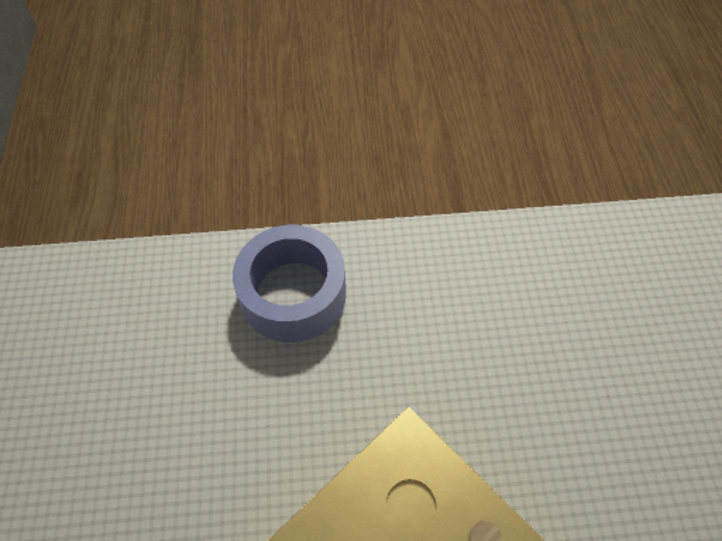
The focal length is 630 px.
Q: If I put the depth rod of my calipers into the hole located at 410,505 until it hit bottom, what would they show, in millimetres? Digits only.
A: 4
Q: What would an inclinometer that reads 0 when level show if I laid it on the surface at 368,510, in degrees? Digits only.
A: 0
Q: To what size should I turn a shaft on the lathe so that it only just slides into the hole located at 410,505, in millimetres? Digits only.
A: 42
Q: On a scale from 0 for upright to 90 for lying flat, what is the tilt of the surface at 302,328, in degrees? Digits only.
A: 0
